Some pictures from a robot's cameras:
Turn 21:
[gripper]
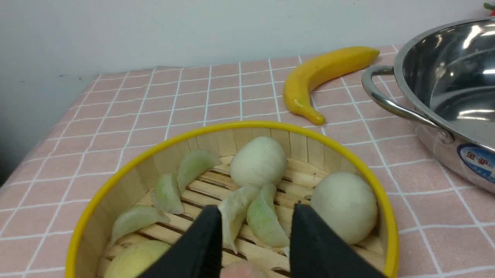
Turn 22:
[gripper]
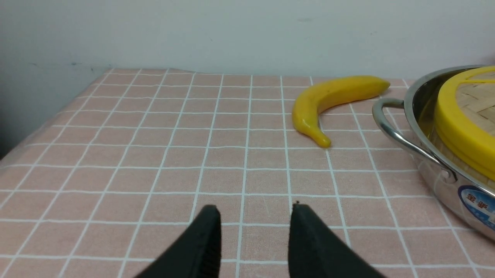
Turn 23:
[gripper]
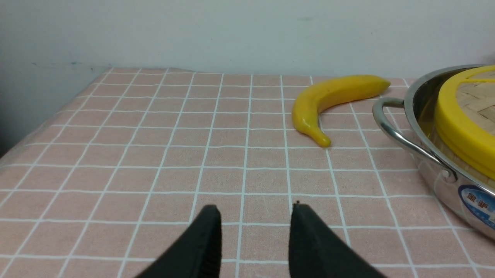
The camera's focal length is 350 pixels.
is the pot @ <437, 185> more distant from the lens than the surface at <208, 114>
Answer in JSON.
{"answer": false}
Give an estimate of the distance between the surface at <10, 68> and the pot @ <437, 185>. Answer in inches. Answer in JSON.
{"answer_in": 25.3}
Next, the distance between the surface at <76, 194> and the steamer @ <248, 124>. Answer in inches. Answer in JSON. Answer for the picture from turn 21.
{"answer_in": 7.3}
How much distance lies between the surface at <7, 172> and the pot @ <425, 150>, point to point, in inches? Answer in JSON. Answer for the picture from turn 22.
{"answer_in": 16.0}
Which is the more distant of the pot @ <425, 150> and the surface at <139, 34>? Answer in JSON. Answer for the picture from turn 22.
{"answer": "surface at <139, 34>"}
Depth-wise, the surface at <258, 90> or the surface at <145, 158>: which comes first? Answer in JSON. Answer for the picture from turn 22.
{"answer": "surface at <145, 158>"}
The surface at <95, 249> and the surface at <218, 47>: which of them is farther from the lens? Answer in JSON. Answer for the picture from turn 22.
{"answer": "surface at <218, 47>"}
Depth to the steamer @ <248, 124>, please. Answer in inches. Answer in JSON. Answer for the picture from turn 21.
{"answer_in": 13.2}
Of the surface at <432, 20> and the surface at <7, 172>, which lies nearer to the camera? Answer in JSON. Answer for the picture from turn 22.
{"answer": "surface at <7, 172>"}
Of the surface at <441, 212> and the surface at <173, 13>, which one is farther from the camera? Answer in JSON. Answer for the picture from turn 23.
{"answer": "surface at <173, 13>"}
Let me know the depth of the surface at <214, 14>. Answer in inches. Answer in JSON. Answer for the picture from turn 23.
{"answer_in": 20.1}
